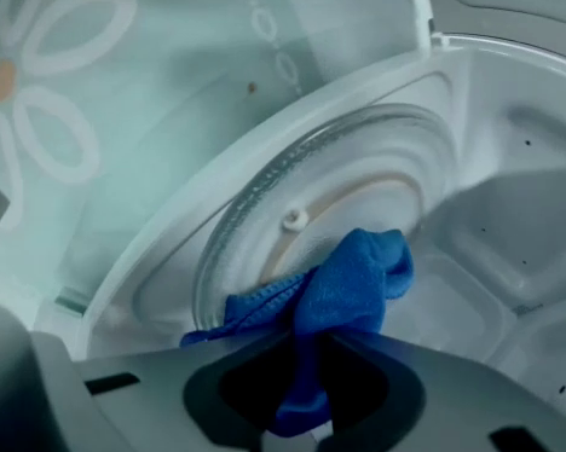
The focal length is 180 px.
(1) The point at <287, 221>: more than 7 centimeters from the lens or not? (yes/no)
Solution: yes
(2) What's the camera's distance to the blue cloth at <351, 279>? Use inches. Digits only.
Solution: 3.6
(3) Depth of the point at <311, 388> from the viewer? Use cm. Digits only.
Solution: 8.8
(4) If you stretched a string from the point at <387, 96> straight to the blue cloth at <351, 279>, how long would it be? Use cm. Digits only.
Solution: 9.4
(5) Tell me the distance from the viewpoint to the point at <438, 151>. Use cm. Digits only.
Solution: 10.0
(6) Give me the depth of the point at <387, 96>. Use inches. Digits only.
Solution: 2.6
